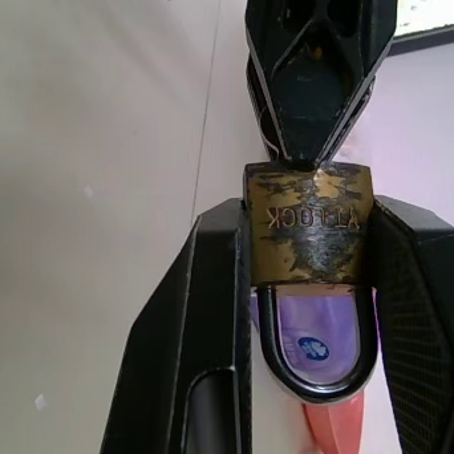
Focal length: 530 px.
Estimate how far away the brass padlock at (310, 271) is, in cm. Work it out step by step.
Real size ~ 4.2 cm
Endpoints: (308, 170), (314, 402)
Apparent size = sqrt((314 - 308)**2 + (402 - 170)**2) = 232 px
Distance from the camera = focal length * real size / apparent size = 530 * 4.2 / 232 = 9.6 cm
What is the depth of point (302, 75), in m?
0.098
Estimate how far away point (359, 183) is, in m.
0.098
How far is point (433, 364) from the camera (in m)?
0.064
